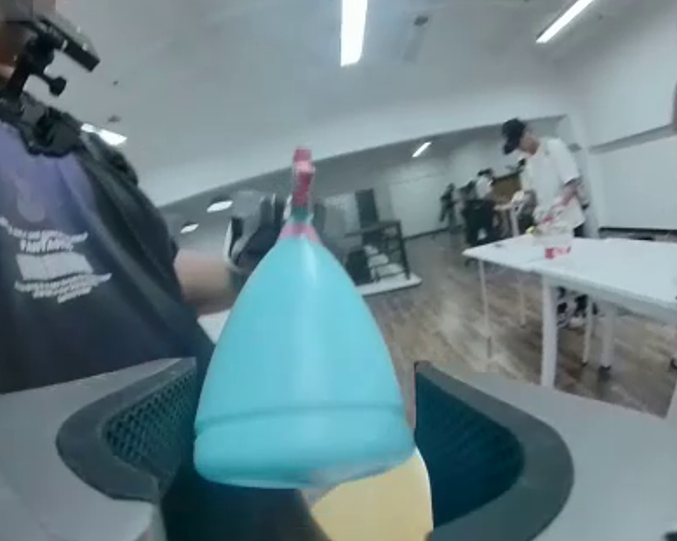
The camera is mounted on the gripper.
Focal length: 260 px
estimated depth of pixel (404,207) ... 577cm.
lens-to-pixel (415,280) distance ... 427cm.
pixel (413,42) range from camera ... 293cm.
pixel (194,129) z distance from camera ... 328cm.
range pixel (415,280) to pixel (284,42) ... 410cm.
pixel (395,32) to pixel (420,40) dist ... 42cm.
